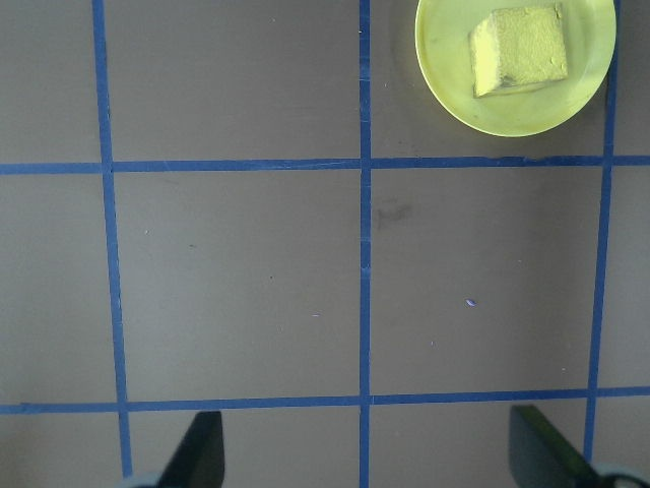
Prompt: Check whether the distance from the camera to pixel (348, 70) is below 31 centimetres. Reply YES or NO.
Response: NO

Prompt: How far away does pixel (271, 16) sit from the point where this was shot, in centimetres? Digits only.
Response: 42.6

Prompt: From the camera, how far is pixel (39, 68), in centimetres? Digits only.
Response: 42.4

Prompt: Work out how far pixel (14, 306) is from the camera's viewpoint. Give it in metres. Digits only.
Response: 0.452

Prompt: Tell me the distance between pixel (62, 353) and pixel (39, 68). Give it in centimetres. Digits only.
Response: 26.9

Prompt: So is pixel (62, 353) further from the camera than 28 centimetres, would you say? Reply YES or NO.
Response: YES

